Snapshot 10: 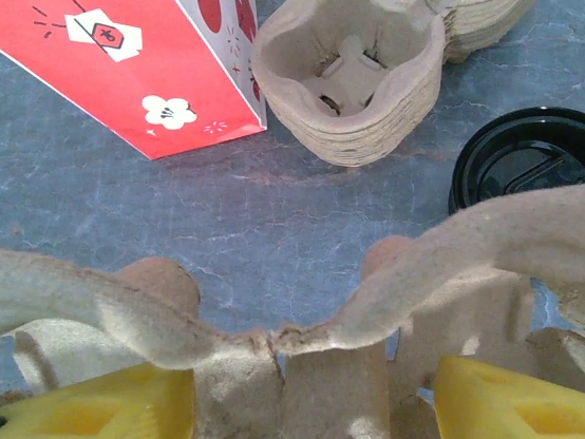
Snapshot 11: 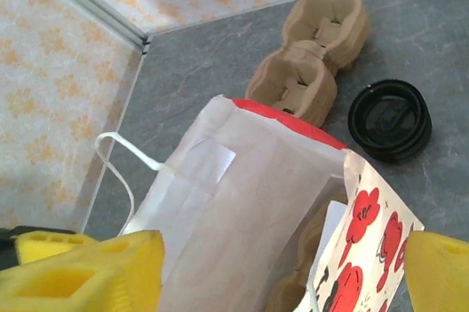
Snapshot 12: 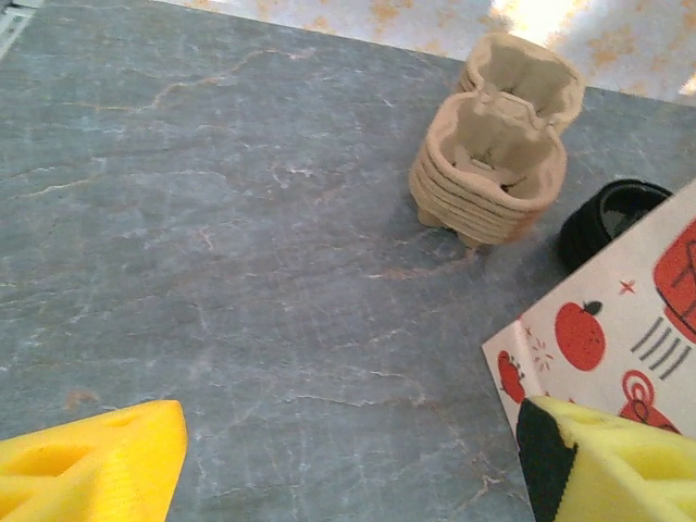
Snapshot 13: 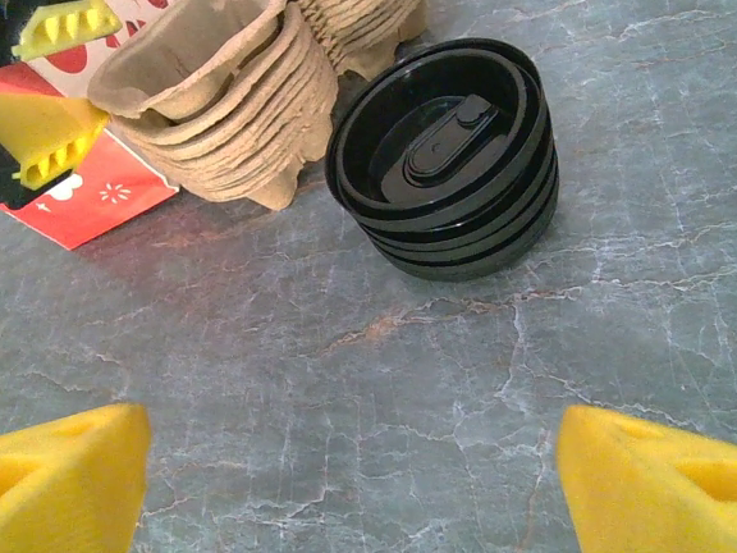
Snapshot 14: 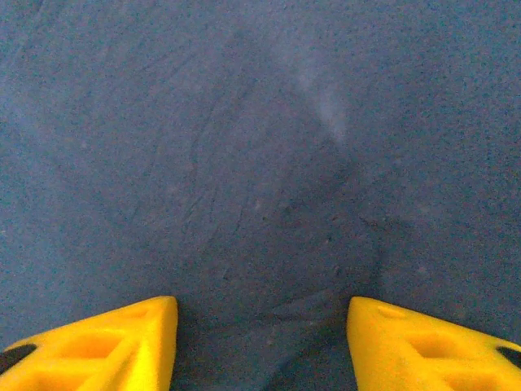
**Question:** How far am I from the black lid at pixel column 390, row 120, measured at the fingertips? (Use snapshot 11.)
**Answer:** 13 inches in a straight line.

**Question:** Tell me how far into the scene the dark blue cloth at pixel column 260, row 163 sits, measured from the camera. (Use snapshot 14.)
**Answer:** The camera is 3 inches from the dark blue cloth at pixel column 260, row 163.

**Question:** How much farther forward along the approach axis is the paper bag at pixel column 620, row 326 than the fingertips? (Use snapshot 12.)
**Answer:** The paper bag at pixel column 620, row 326 is 4 inches ahead.

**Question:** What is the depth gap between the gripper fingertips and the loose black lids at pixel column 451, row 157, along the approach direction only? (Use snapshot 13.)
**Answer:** 5 inches.

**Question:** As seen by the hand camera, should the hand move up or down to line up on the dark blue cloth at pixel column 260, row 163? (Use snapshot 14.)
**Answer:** Go up to aim at the dark blue cloth at pixel column 260, row 163.

